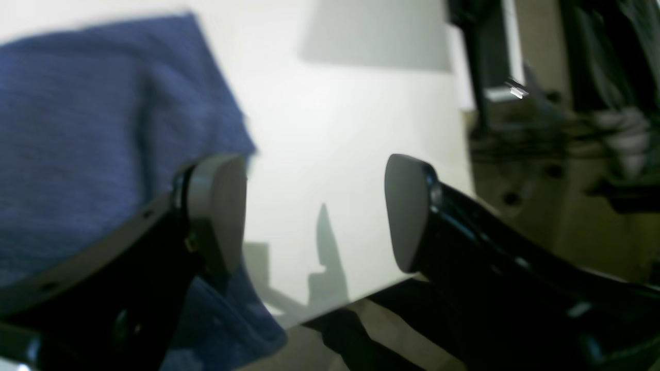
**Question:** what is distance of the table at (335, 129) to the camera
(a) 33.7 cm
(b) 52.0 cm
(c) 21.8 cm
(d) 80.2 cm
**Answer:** c

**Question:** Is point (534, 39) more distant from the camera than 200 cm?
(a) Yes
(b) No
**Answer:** b

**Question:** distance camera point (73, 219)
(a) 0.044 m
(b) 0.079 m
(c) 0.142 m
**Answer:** c

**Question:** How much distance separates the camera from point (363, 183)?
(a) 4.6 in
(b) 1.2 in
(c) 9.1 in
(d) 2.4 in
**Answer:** c

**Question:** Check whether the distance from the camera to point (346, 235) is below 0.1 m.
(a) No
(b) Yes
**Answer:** a

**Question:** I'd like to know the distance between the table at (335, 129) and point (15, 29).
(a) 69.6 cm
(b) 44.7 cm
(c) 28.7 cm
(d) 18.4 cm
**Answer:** d

